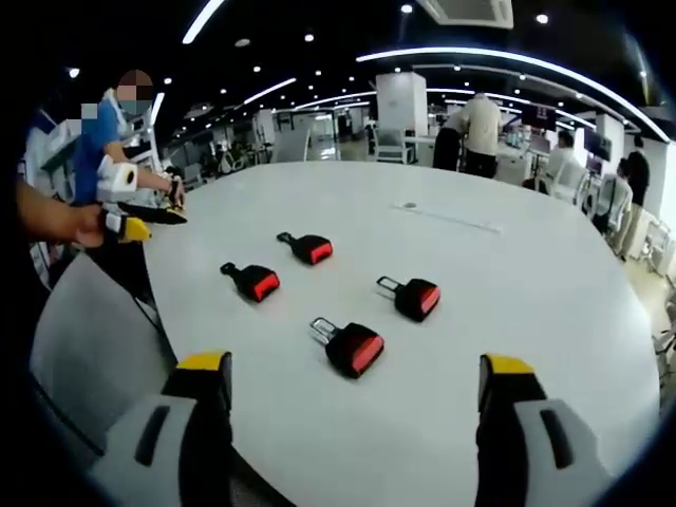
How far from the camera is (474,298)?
0.907ft

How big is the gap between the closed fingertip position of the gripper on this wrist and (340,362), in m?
0.092

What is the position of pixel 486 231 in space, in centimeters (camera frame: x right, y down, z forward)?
(31.9, -6.0, 43.4)

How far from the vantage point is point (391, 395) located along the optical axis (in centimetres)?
18.3

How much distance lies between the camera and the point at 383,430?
15.3 centimetres

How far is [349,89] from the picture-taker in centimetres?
512.8

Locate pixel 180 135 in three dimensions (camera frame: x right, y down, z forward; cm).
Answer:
(-456.3, -337.1, 414.6)

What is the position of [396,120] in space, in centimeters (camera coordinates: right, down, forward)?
(120.4, -329.1, 452.2)

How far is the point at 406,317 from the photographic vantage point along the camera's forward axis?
266 mm

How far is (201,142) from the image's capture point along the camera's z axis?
461.5 cm

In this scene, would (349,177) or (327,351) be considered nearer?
(327,351)

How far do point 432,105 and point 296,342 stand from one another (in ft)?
22.399

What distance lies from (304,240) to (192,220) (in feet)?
1.973

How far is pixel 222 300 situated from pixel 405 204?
1.661 feet

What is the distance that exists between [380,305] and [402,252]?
13.6 cm

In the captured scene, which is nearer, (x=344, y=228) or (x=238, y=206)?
(x=344, y=228)

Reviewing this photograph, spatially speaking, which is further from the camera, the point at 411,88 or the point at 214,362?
the point at 411,88

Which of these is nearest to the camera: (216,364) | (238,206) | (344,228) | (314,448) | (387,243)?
(216,364)

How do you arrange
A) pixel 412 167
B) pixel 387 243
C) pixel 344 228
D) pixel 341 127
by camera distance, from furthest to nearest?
pixel 341 127, pixel 412 167, pixel 344 228, pixel 387 243

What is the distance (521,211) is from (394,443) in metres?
0.709

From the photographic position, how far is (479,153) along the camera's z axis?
205.3 cm

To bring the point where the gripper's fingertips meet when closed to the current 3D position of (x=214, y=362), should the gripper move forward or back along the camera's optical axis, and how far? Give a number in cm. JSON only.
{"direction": "back", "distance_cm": 4.1}

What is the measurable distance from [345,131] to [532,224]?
611.9cm

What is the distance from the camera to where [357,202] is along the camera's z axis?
63.1 centimetres

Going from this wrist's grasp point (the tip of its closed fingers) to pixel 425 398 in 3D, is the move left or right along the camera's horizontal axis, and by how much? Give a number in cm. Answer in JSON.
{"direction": "right", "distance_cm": 7.2}

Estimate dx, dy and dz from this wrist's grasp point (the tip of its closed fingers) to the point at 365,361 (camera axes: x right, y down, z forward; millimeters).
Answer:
(15, 40, 77)

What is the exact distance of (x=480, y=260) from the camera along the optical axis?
349mm
